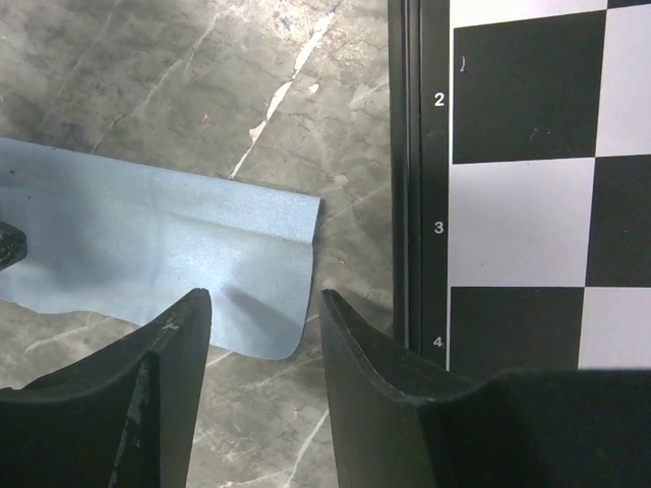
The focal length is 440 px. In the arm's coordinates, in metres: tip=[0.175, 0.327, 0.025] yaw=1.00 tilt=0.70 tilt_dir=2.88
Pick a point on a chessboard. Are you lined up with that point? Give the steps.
Chessboard: at (563, 183)
Going straight down, the gripper lands at: (274, 284)
Offset right in the picture: about 0.086 m
Offset up in the picture: about 0.041 m
Picture right, in the arm's axes = (cos(yaw), sin(yaw)) = (cos(1.00), sin(1.00)) = (0.540, 0.841)
Picture up, in the arm's axes = (-sin(yaw), cos(yaw)) = (-0.841, 0.540)
Move = offset right * picture right + offset up * picture up = 0.086 * (0.540, 0.841) + 0.041 * (-0.841, 0.540) = (0.012, 0.094) m
New position = tip + move = (0.175, 0.327) + (0.012, 0.094) = (0.187, 0.421) m
Length of the move = sqrt(0.012^2 + 0.094^2) = 0.095 m
Lined up (within 0.02 m)? 0.095 >= 0.02, so no
